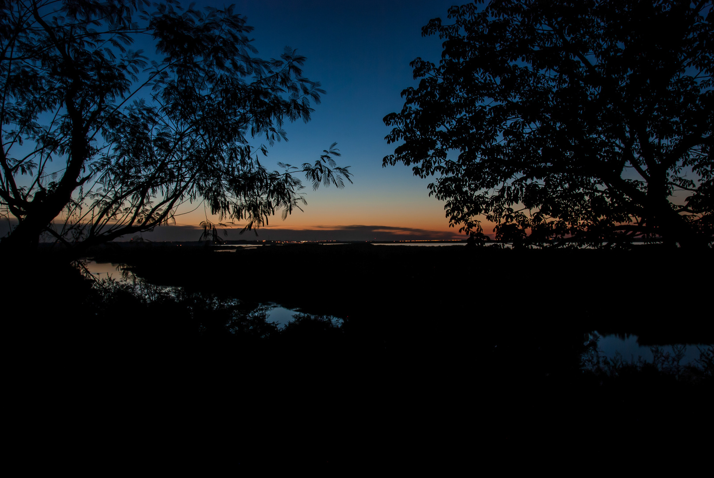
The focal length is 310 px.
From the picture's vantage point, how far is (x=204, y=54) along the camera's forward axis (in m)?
6.62

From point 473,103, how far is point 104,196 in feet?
27.9

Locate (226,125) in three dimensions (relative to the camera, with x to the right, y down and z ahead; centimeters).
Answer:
(-294, -258, 709)

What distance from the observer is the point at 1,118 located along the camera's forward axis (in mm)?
5758

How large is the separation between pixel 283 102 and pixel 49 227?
211 inches

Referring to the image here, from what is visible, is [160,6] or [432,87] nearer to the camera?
[160,6]

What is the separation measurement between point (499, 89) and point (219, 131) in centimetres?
656

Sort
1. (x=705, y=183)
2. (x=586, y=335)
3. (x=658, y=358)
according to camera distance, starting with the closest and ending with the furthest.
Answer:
(x=705, y=183)
(x=586, y=335)
(x=658, y=358)

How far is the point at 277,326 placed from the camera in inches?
385

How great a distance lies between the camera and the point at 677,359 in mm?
7961

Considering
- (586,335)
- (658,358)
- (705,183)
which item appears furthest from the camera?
(658,358)

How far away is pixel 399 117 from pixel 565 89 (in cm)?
359

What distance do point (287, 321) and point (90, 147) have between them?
26.8ft

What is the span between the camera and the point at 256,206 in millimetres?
7297

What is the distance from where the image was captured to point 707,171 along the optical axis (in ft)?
23.4

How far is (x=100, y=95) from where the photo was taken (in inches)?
249

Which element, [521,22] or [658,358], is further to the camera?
[658,358]

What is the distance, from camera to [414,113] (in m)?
7.63

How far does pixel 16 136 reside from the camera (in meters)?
6.66

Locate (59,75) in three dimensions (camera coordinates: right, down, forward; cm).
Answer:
(-610, -334, 642)

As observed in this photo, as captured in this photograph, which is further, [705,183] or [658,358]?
[658,358]

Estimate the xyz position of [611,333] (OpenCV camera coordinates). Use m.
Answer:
(9.16, 3.42, 11.29)

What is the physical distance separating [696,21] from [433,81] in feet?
16.3
